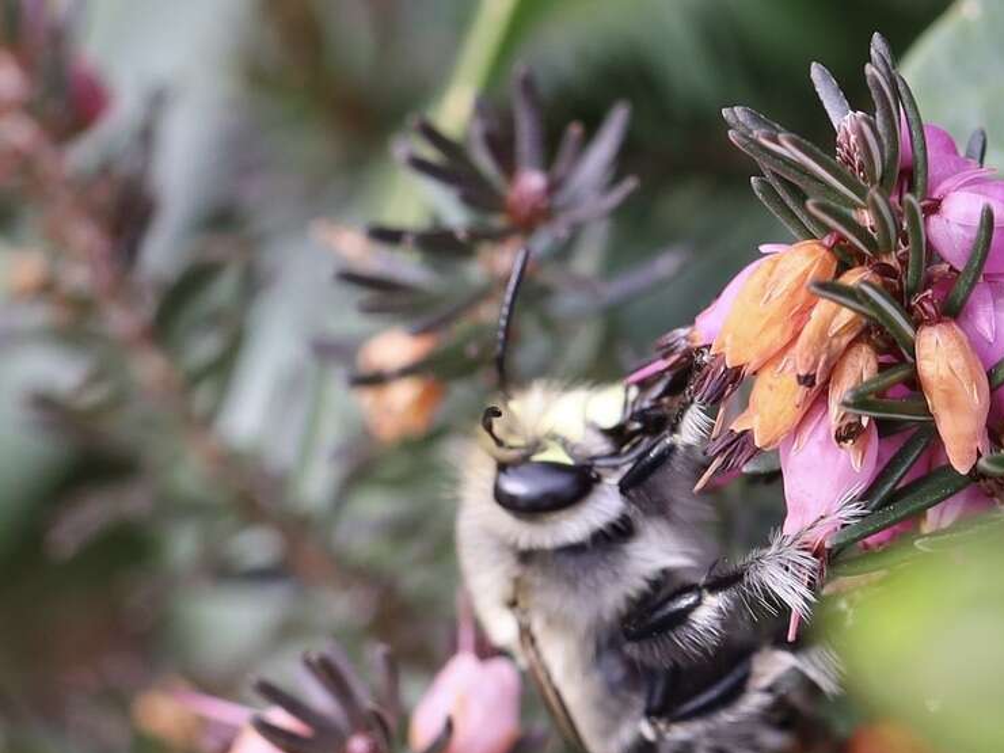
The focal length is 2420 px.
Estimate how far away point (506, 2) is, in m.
0.116
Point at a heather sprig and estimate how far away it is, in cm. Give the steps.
Position in the image: (893, 323)
Edge pixels: (822, 67), (946, 521)
Size in the image = √((946 - 822)² + (521 - 67)²) = 471 px
Actual size ≈ 1.5 cm
Distance from the camera = focal length × actual size / size in the image = 2420 × 1.5 / 471 = 7.7 cm
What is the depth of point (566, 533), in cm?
10.1
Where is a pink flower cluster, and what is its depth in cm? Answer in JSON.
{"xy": [942, 356], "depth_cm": 7.5}
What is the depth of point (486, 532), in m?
0.104
